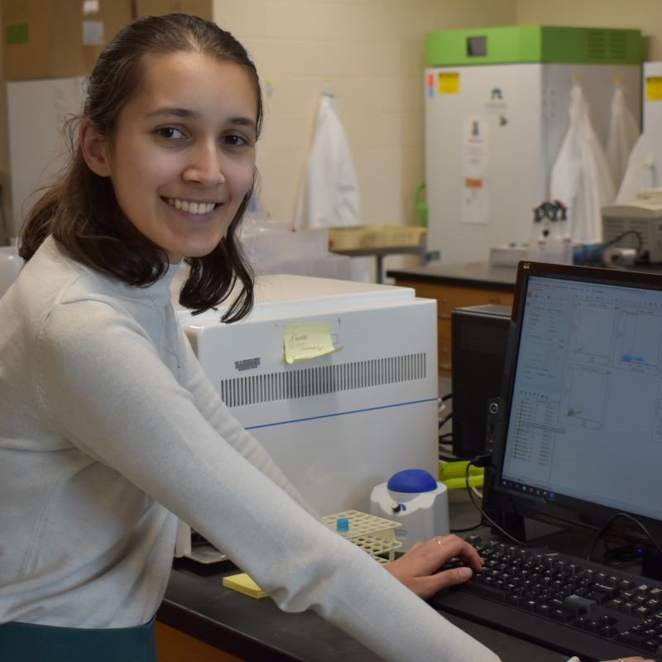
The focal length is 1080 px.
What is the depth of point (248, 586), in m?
1.352
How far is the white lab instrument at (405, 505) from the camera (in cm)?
151.3
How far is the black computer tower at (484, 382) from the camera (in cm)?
188.7
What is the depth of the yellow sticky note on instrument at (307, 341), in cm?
157.3
